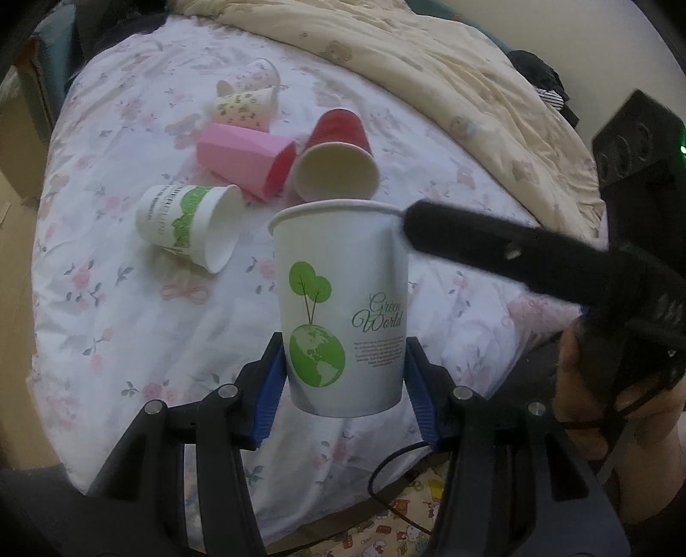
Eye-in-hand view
Which is the more faraway one, the small patterned cup @ (244, 107) or the cream quilt @ (428, 77)? Use a full sentence.
Measured from the camera, the farther of the small patterned cup @ (244, 107) and the cream quilt @ (428, 77) is the cream quilt.
Depth order question: does the floral sheet @ (128, 325) come after the white paper cup @ (340, 306) going away from the camera? True or false?
true
How far is the point at (424, 402) from me, looking through this camera in centimeters? No need to be exact. Use a full sentence.
The image puts the point at (424, 402) at a depth of 8 cm.
How far from the red cup @ (338, 160) is the pink cup @ (246, 158) in centimeters? No need to be exact. Use a full sentence.
Taking depth into account, the pink cup @ (246, 158) and the red cup @ (338, 160) are 9 cm apart.
How far away from the viewer does the pink cup @ (246, 158) sit in centimeters? No need to be exact. Use a full sentence.
The distance from the camera to the pink cup @ (246, 158) is 22 cm.
Which has more distance from the camera: the point at (231, 197) or the red cup @ (338, 160)? Use a full sentence.
Comparing the red cup @ (338, 160) with the point at (231, 197), the object at greater depth is the red cup @ (338, 160).
